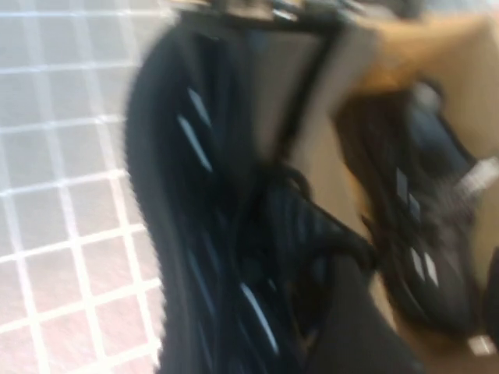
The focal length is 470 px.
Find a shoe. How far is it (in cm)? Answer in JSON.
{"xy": [423, 183], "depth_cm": 41.0}
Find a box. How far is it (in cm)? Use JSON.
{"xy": [454, 50], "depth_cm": 43.4}
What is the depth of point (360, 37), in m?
0.157
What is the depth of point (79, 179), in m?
0.374
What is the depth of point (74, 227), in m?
0.365
